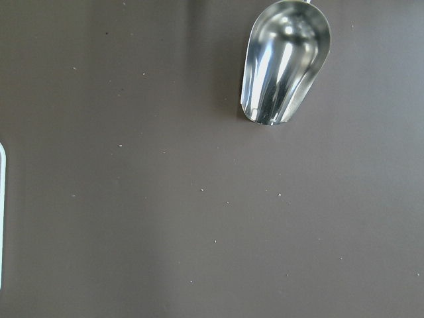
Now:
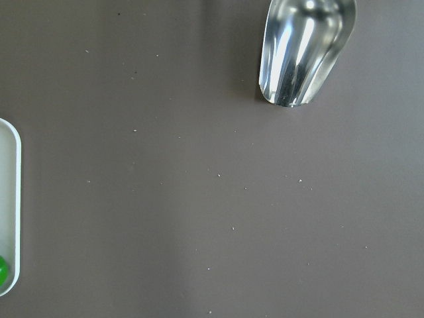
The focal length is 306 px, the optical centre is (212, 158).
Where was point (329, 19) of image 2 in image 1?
[306, 44]
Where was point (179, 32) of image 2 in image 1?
[164, 52]
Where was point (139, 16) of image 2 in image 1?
[126, 35]
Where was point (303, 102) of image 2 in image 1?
[282, 120]
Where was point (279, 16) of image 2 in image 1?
[260, 40]
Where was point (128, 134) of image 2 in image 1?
[114, 149]
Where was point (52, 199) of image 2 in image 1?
[35, 212]
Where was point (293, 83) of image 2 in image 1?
[273, 100]
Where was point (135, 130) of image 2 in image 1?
[120, 146]
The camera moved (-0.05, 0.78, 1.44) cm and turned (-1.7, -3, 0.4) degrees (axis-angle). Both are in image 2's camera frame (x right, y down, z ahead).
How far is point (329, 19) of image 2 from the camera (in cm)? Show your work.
Match in image 1: (306, 44)
Lens distortion: small
Without the rotation = (306, 44) rotated by (1.7, 3, -0.4) degrees = (324, 31)
Parallax in y = 31 - 19 = 12 px
Pixels from centre = 31 - 158 = -127 px
Depth = (focal length * move down - pixels from centre * move ahead) / parallax = (306 * 0.78 - (-127) * 1.44) / 12 = (238.68 - (-182.88)) / 12 = 421.56 / 12 = 35.1 cm
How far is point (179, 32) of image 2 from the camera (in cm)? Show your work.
Match in image 1: (164, 52)
Lens distortion: small
Without the rotation = (164, 52) rotated by (1.7, 3, -0.4) degrees = (179, 43)
Parallax in y = 43 - 32 = 11 px
Pixels from centre = 43 - 158 = -115 px
Depth = (focal length * move down - pixels from centre * move ahead) / parallax = (306 * 0.78 - (-115) * 1.44) / 11 = (238.68 - (-165.6)) / 11 = 404.28 / 11 = 36.8 cm
